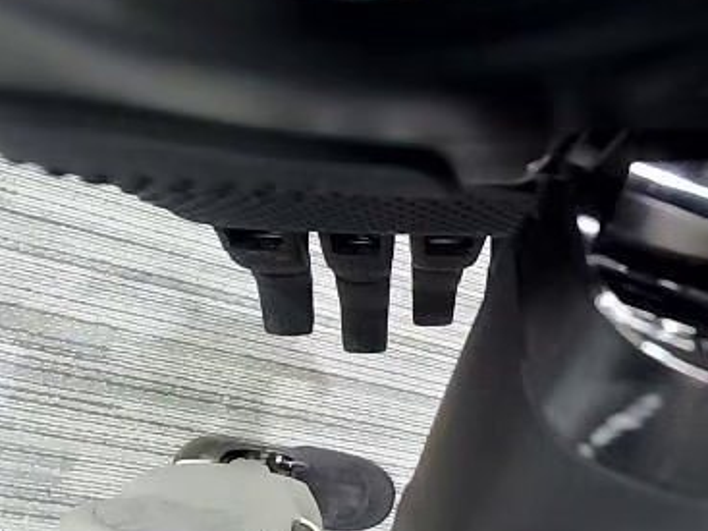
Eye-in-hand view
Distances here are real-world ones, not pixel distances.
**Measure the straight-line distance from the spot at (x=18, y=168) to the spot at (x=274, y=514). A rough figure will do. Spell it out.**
Fifteen inches

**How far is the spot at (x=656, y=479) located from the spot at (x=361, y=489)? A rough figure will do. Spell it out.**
Nineteen inches

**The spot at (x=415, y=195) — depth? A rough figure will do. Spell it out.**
Three inches

